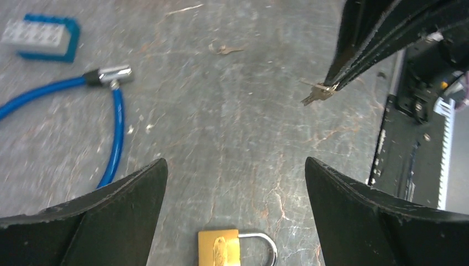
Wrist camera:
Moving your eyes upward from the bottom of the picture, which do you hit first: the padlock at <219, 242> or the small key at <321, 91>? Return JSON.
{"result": "the padlock"}
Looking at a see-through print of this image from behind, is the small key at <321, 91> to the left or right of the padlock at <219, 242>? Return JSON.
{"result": "left"}
